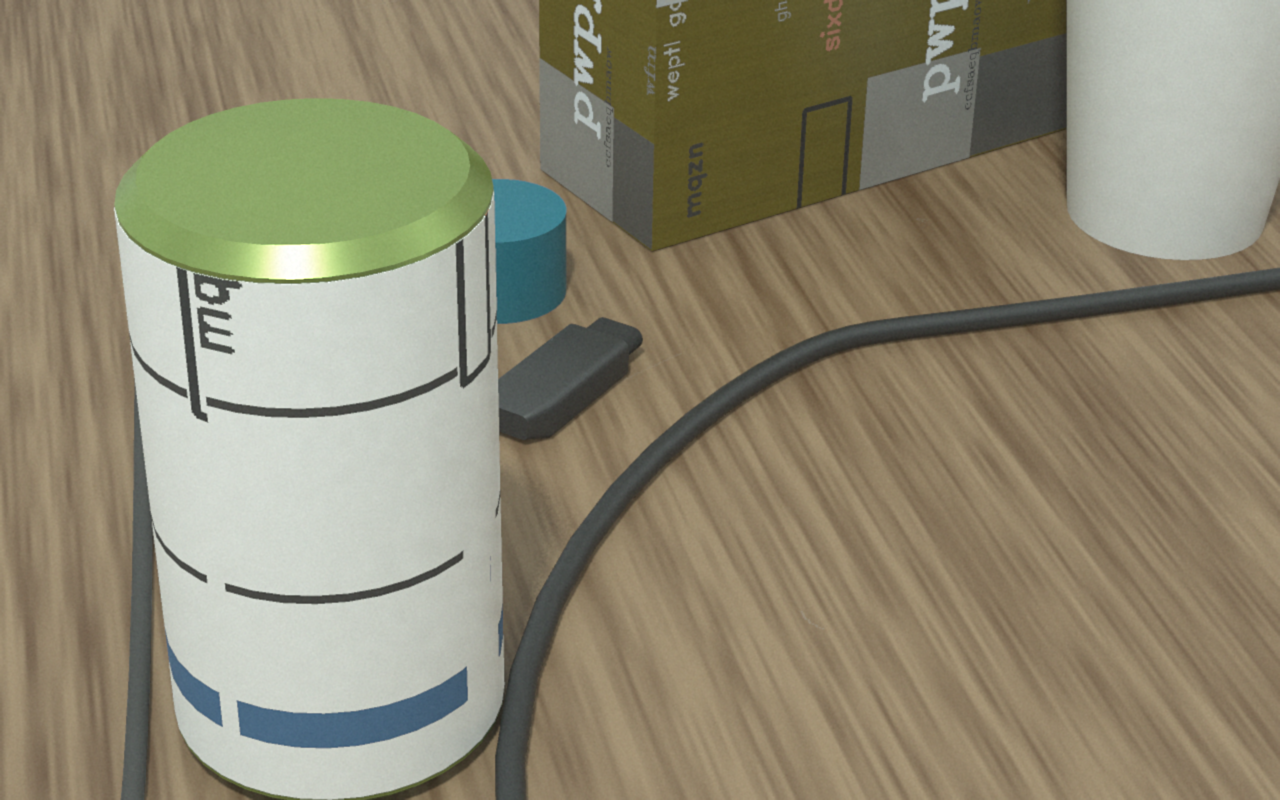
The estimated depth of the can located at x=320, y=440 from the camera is 388 mm.
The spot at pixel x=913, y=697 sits 467 mm from the camera.
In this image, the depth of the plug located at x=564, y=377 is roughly 551 mm.
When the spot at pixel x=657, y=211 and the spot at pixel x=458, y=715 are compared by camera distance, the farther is the spot at pixel x=657, y=211.
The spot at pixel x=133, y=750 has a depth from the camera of 443 mm.
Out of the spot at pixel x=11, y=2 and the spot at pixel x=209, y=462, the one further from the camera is the spot at pixel x=11, y=2.
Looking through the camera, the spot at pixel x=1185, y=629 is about 488 mm away.
